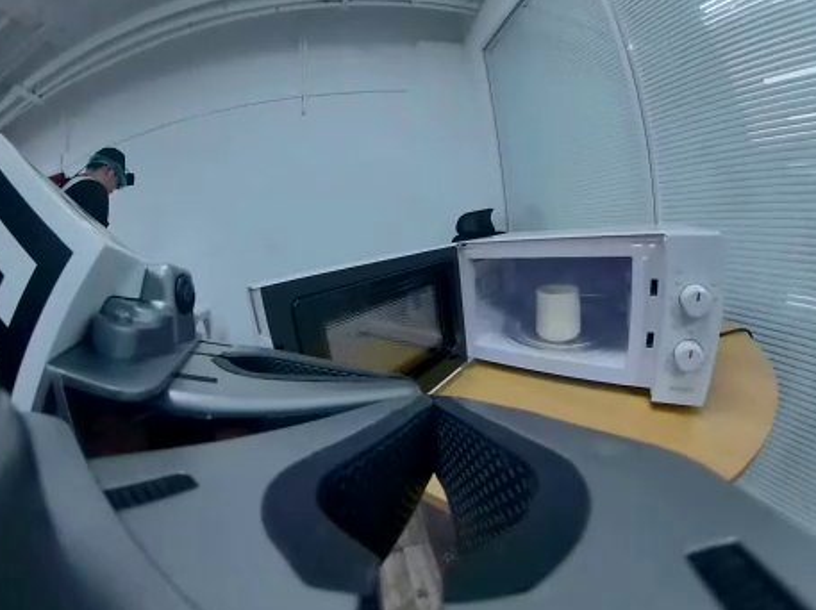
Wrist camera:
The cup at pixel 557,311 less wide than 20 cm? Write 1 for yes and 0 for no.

1

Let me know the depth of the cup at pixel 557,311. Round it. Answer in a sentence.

The cup at pixel 557,311 appears at a camera distance of 48 cm.

